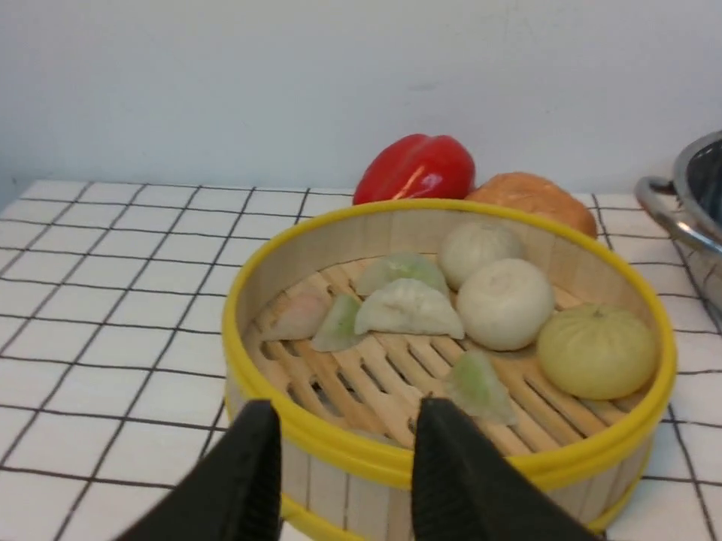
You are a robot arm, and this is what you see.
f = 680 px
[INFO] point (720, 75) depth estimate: 53.4 cm
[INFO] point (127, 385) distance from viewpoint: 36.8 cm
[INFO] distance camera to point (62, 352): 39.0 cm
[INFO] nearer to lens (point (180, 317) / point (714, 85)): point (180, 317)
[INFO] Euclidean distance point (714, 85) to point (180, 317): 43.6 cm
